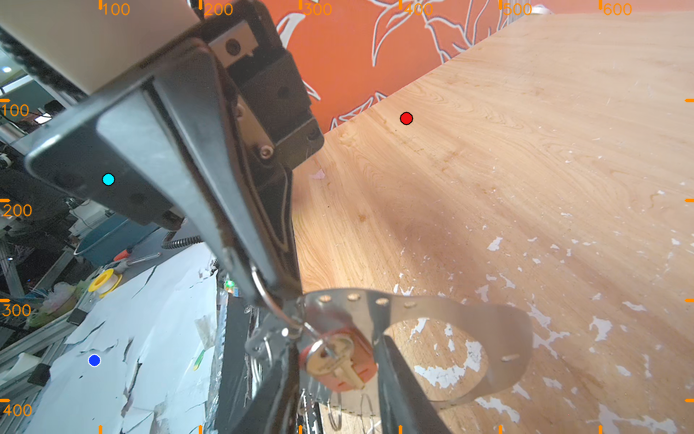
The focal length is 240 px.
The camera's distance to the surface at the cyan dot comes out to 0.096 metres.
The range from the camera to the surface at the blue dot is 0.412 metres.
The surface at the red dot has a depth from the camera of 0.525 metres.
